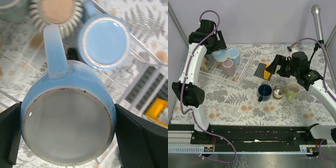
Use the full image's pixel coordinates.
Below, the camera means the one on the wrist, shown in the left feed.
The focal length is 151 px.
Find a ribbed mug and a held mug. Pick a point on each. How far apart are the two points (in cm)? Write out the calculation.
Ribbed mug: pixel (56, 14), depth ≈ 26.1 cm
Held mug: pixel (68, 122), depth ≈ 11.0 cm
Difference across the image ≈ 15.2 cm
Depth difference = 26.1 − 11.0 = 15.1 cm
Straight-line distance = √(difference across the image² + depth difference²) = √(15.2² + 15.1²) = 21.4 cm
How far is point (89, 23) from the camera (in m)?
0.27
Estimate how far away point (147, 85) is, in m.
0.44
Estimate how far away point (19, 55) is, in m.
0.38
